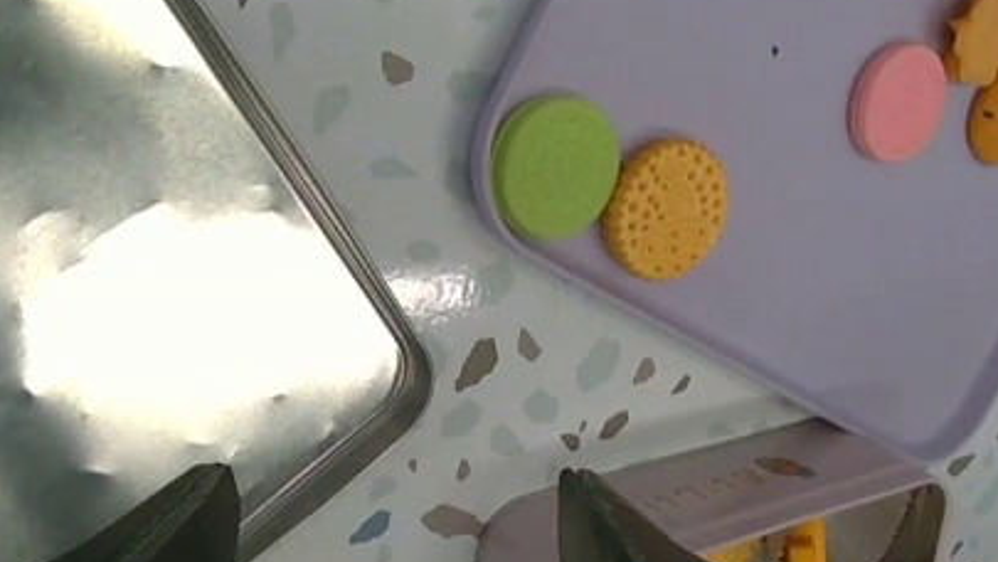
To push the round dotted cookie @ (664, 220) toward the pink cookie @ (900, 94), should I put my hand on the right or left side of the round dotted cookie @ (664, 220), as seen from the camera? Answer: left
If a laser pointer held at the pink cookie @ (900, 94) put its dot on the round dotted cookie @ (664, 220), in which direction across the image was it shining, left or right? Answer: left
